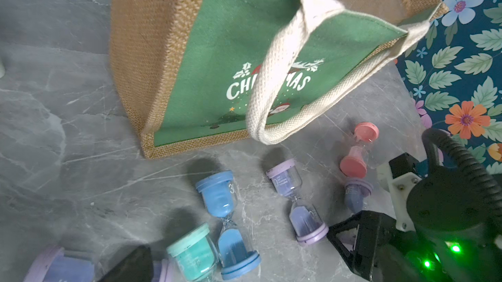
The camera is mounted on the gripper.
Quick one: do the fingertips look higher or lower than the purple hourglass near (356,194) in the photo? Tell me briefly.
The fingertips are lower in the photo.
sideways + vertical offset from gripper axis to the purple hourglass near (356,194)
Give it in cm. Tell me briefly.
Move the gripper 14.4 cm right and 17.7 cm down.
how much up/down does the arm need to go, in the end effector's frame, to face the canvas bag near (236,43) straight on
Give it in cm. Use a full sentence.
In the tool frame, the up-or-down offset from the tool line to the canvas bag near (236,43) is 6.4 cm up.
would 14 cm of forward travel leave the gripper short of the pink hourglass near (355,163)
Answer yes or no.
Yes
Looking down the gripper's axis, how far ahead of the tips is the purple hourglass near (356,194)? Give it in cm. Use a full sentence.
Projected onto the approach axis, the distance from the fingertips to the purple hourglass near (356,194) comes to 22.8 cm.
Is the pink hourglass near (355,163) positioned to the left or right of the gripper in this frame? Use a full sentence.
In this image, the pink hourglass near (355,163) sits on the gripper's right.
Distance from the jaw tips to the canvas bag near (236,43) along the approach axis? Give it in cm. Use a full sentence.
The canvas bag near (236,43) lies ahead of the gripper tips, along the gripper axis, by 10.1 cm.
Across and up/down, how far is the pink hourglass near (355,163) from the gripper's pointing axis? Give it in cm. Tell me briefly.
It's 14.1 cm right and 13.5 cm down.
